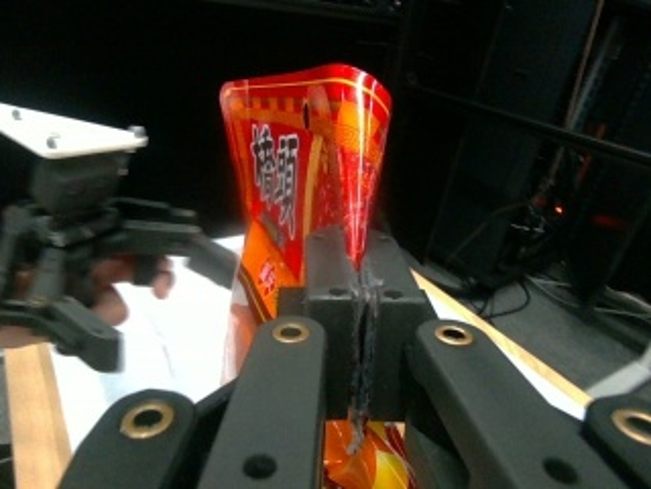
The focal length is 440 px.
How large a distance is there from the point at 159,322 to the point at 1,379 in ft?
3.34

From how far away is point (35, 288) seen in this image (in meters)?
0.21

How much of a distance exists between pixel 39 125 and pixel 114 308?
0.408ft

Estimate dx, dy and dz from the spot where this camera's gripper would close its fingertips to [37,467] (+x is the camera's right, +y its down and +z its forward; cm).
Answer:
(-25.2, 18.7, 25.5)

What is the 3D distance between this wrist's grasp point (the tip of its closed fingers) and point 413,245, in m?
1.76

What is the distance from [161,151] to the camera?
119.6 cm

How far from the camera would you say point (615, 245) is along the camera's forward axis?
1.59 m

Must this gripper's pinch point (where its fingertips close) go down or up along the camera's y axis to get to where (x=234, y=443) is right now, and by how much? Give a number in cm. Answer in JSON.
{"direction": "down", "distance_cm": 1.6}

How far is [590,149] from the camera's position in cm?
109.0

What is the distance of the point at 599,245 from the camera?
1.74 m

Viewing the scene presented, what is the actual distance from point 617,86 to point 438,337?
212.2 cm

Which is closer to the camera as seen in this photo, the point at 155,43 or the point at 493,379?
the point at 493,379

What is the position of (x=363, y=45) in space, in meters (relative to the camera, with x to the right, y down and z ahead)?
(0.113, -0.605, 1.350)

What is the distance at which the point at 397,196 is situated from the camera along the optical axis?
5.968 feet

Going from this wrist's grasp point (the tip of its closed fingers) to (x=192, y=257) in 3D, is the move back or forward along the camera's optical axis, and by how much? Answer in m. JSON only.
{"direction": "forward", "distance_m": 0.175}

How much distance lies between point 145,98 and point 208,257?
0.99 meters

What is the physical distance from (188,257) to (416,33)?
1.22 m

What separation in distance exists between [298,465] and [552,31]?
5.725 ft

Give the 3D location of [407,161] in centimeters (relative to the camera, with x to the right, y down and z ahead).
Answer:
(31.8, -32.1, 174.1)

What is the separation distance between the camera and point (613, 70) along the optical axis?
1765 millimetres

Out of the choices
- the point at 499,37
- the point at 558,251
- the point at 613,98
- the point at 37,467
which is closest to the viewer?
the point at 37,467

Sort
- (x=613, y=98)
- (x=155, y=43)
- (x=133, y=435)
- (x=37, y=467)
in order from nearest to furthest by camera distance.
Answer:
(x=133, y=435), (x=37, y=467), (x=155, y=43), (x=613, y=98)

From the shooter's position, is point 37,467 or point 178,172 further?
point 178,172

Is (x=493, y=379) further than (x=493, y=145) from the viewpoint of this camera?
No

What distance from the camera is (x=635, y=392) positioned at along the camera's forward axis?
1.53 metres

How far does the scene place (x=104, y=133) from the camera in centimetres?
26.0

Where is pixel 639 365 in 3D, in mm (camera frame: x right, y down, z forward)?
(1098, 424, 1598)
